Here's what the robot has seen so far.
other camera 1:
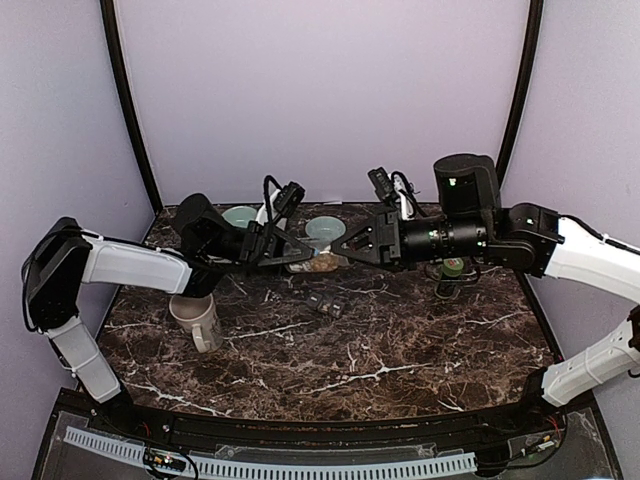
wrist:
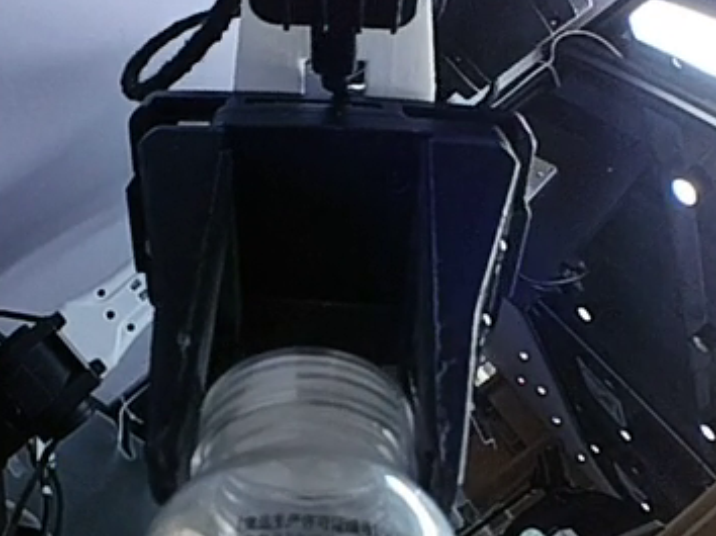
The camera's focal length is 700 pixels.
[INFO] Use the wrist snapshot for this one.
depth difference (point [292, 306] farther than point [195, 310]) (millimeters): 52
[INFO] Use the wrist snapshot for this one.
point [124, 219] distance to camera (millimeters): 722
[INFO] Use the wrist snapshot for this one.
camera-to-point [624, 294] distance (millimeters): 5036
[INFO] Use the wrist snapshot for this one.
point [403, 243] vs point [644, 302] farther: point [644, 302]
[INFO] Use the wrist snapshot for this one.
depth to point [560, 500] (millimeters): 2778
